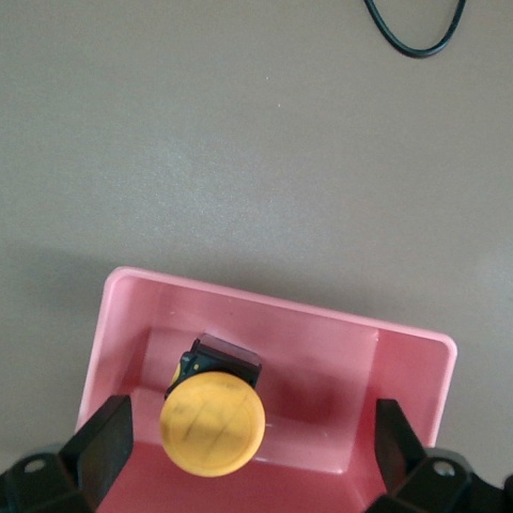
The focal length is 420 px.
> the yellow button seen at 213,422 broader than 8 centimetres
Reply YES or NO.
NO.
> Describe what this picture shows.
A black object with a round yellow top is in a pink plastic bin on a plain grey surface, with black gripper fingers on either side and part of a dark cable at the top.
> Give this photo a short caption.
Gripper over a pink bin
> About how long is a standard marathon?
About 42 kilometres
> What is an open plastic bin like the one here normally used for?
It is used for holding and sorting small items.
